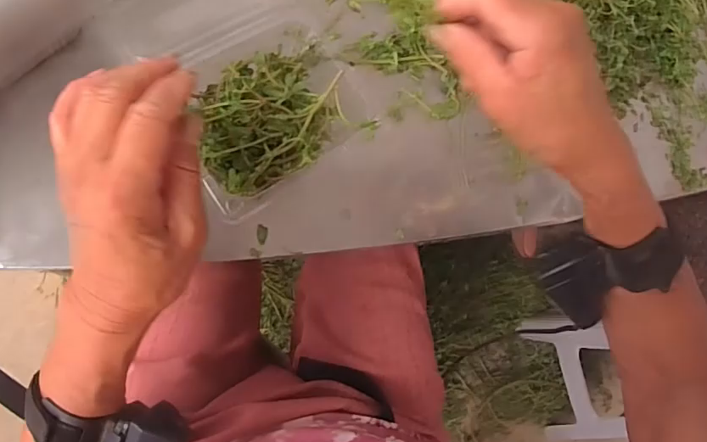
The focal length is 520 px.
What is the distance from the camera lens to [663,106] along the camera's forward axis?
0.51m

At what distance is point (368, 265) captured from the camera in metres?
0.54

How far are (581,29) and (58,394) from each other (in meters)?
0.34

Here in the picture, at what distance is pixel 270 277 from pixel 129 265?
3.007 ft

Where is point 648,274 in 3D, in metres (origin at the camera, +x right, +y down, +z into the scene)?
(0.173, 0.037, 0.272)

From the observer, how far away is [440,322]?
1.15 meters

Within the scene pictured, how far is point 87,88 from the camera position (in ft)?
0.74

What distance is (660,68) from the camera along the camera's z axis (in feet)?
1.73

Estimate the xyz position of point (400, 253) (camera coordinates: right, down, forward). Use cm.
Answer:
(4.9, 3.4, 54.3)

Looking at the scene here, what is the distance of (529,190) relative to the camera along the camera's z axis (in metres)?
0.43

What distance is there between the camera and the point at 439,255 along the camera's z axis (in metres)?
1.13

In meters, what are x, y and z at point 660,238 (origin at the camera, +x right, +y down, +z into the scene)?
(0.180, 0.017, 0.269)

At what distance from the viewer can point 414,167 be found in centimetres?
40.3

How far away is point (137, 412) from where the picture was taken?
274 mm
